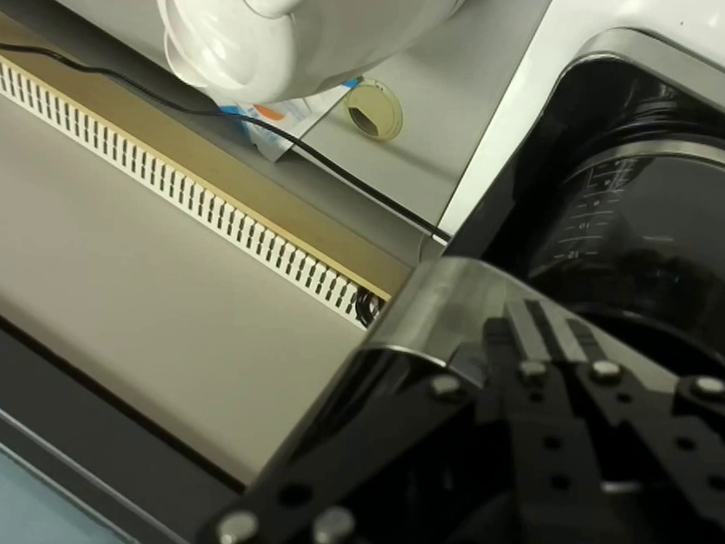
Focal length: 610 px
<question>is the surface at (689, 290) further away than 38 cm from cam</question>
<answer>No.</answer>
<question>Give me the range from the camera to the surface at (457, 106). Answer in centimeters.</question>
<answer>62.6 cm.</answer>
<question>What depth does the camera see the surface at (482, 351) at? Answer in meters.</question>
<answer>0.172 m or so.</answer>
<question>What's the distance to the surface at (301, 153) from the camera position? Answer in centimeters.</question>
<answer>It's about 77.0 cm away.</answer>
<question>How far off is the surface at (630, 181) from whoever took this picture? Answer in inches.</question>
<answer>12.0 in, roughly.</answer>
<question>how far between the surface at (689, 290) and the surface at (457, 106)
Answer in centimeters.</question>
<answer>Looks like 41.8 cm.</answer>
